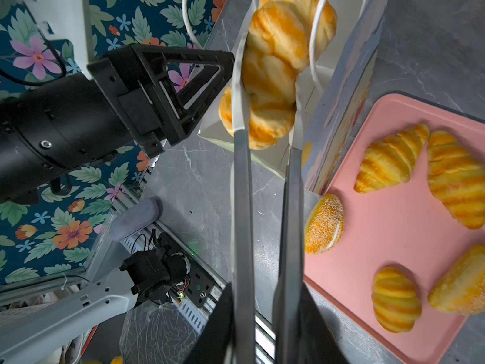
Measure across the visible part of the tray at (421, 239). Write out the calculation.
Real span: about 38.2 cm
Opposite edges: (354, 321), (477, 121)
Span in the image = sqrt((477 - 354)^2 + (321 - 121)^2) = 235 px
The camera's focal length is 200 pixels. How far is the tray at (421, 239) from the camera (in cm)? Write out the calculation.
Distance = focal length * real span / span in the image = 200 * 38.2 / 235 = 32.5 cm
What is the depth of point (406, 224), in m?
0.36
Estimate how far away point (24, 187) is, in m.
0.14
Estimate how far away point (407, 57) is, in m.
0.40
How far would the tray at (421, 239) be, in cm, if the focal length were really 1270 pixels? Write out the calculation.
Distance = focal length * real span / span in the image = 1270 * 38.2 / 235 = 206.4 cm
